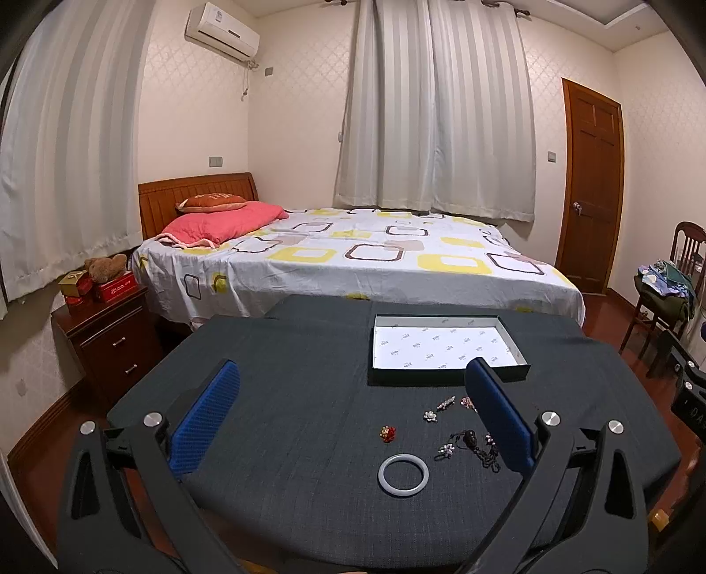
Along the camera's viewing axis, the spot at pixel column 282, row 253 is 1.063 m out.
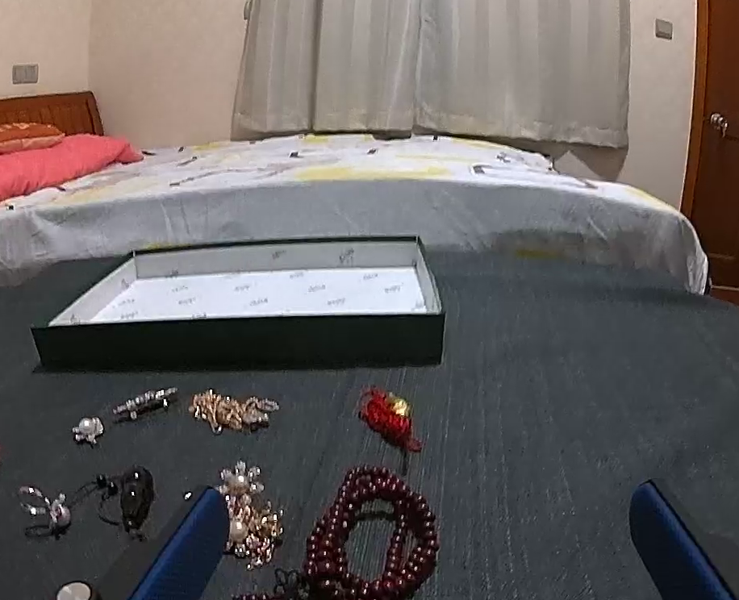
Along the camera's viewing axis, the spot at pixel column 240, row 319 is 0.324 m out.
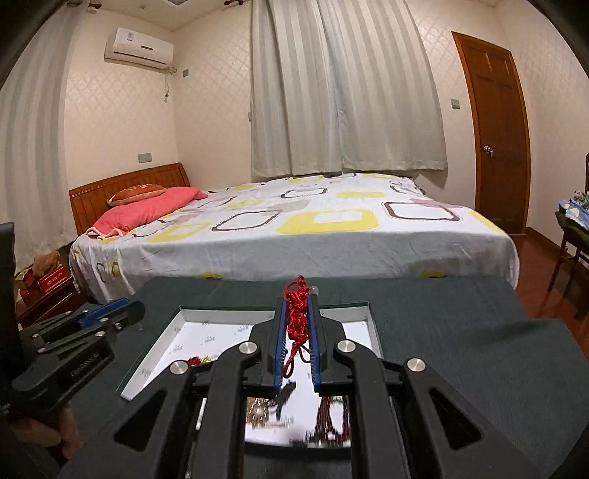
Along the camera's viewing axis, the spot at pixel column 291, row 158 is 1.769 m out.
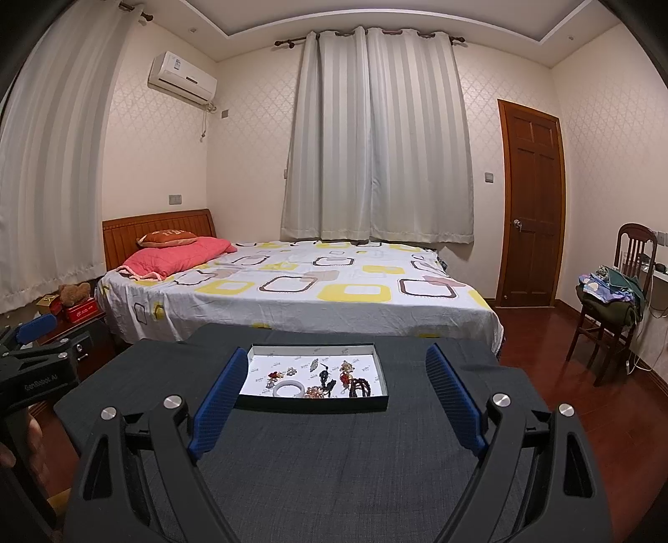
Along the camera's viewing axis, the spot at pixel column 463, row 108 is 1.674 m out.
